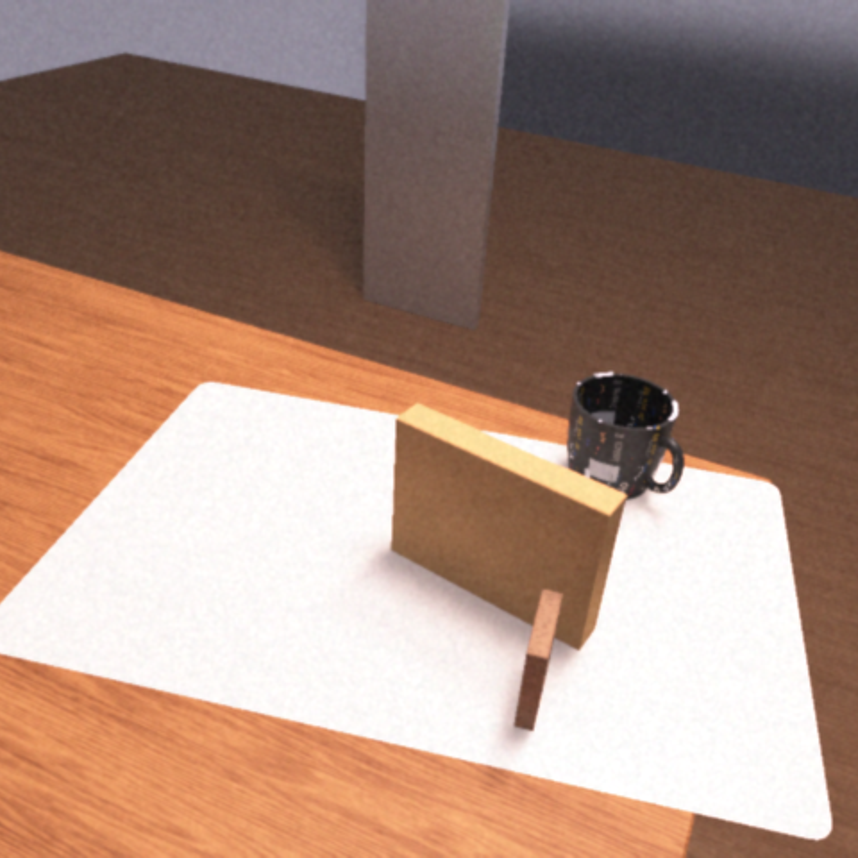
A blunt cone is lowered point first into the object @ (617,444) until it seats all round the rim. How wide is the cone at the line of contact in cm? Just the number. 8.5
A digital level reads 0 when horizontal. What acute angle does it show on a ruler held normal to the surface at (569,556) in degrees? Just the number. 0
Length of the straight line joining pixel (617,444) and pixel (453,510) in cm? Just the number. 17.2
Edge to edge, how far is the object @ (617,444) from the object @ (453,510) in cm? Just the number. 13.3
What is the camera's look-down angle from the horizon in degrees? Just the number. 35
